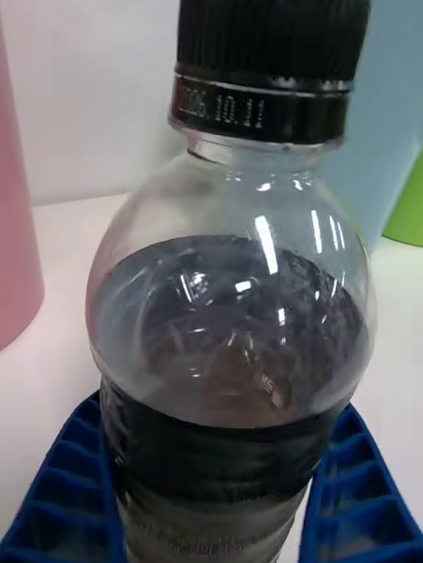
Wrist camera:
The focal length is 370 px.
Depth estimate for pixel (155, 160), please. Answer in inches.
15.9 inches
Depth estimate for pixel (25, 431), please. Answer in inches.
7.2 inches
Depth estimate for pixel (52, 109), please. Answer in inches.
12.9 inches
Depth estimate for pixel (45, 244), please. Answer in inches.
12.3 inches
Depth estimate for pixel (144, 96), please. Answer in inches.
14.1 inches
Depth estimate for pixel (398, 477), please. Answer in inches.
7.2 inches
